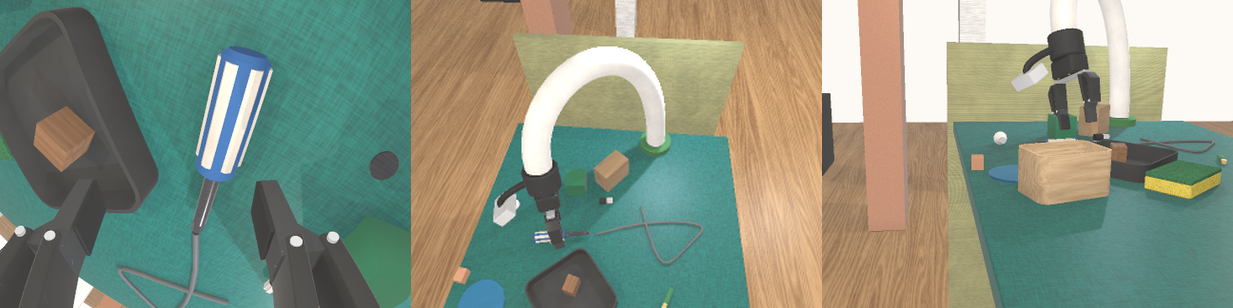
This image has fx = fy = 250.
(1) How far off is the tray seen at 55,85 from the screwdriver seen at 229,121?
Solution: ~144 millimeters
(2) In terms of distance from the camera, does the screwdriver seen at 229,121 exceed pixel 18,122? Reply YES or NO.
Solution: NO
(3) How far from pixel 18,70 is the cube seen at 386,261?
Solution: ~317 millimeters
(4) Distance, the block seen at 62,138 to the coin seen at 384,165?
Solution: ~211 millimeters
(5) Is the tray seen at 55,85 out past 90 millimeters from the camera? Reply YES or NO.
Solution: YES
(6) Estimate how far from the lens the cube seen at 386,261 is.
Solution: ~116 millimeters
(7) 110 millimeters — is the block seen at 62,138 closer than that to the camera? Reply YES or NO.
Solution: NO
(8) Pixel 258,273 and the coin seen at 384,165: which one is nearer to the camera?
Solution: the coin seen at 384,165
